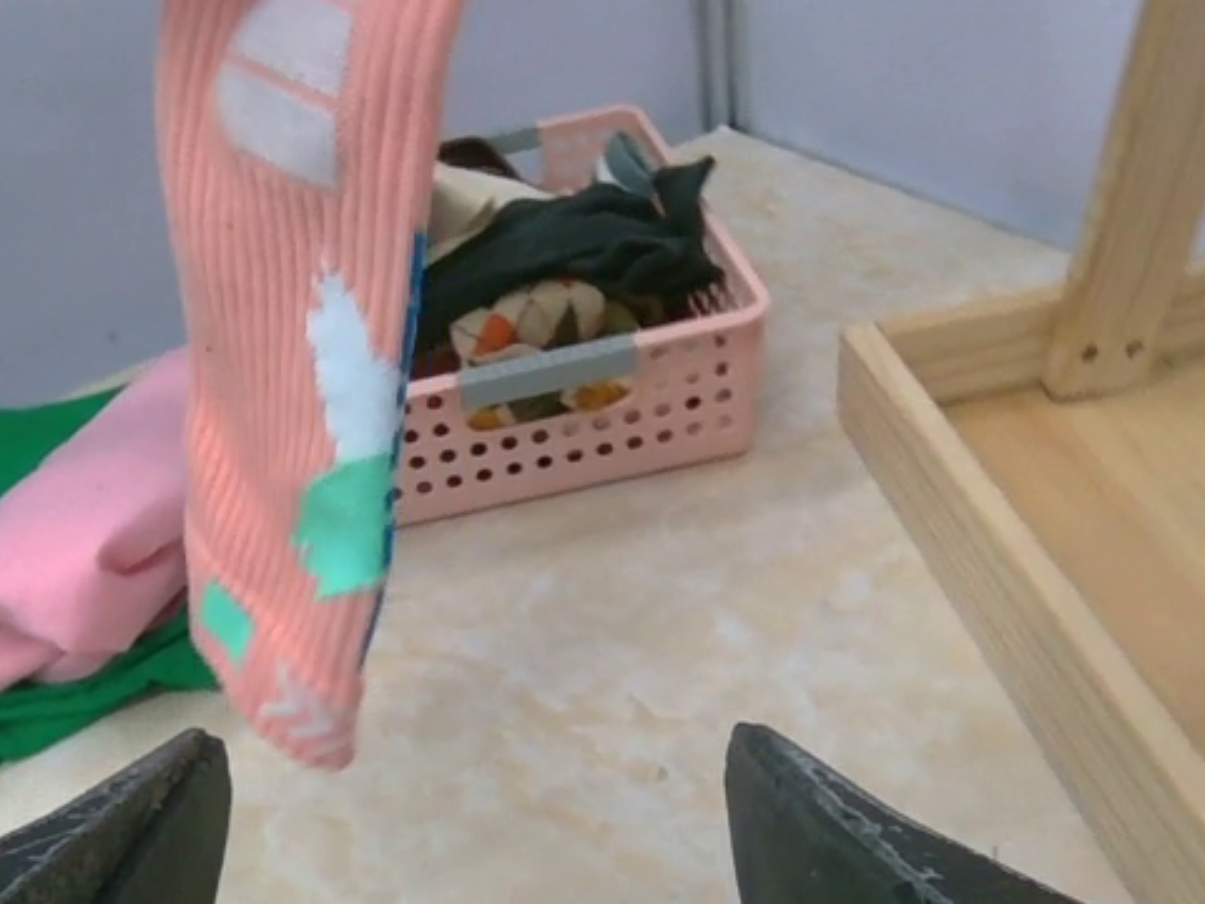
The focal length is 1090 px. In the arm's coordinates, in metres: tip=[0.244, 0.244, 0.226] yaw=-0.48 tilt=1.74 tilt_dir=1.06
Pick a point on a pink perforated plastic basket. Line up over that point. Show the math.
Pink perforated plastic basket: at (623, 398)
Going straight down, the gripper lands: below the picture
Gap right in the picture ≈ 0.039 m
Gap up in the picture ≈ 0.343 m
Picture right, in the arm's axes = (cos(yaw), sin(yaw)) = (cos(-0.48), sin(-0.48)) = (0.887, -0.462)
Picture up, in the arm's axes = (-sin(yaw), cos(yaw)) = (0.462, 0.887)
Move = gap right × picture right + gap up × picture up = 0.039 × (0.887, -0.462) + 0.343 × (0.462, 0.887) = (0.193, 0.286) m
Target = tip + move = (0.244, 0.244) + (0.193, 0.286) = (0.437, 0.530) m
Length of the move = √(0.193² + 0.286²) = 0.345 m
Lined up before the move (within 0.02 m)? 0.345 ≥ 0.02, so no
